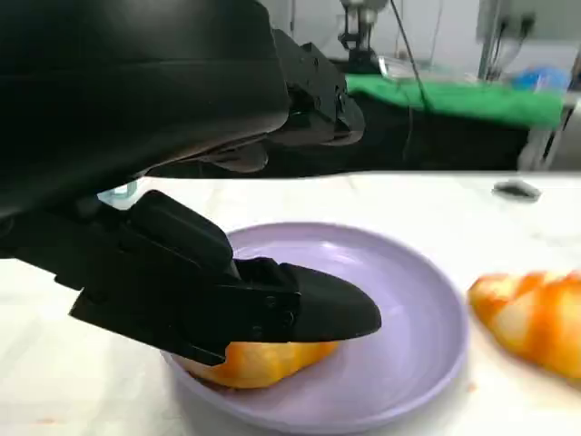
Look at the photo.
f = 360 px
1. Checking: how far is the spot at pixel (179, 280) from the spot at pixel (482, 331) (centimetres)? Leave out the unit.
22.6
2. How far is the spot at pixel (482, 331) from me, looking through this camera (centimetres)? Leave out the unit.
24.3
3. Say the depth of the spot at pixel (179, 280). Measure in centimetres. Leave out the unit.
9.4
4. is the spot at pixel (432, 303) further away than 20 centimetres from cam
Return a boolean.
true
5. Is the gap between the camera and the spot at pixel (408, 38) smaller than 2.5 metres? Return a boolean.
true
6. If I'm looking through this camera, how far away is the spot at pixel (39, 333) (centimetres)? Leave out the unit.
23.2
